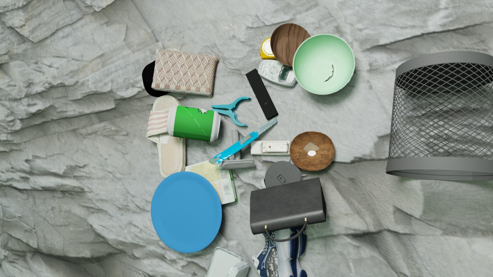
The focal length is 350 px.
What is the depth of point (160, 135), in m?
1.021
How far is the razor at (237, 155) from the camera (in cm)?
97.4
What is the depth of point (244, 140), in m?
0.939
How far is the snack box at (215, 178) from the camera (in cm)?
100.7
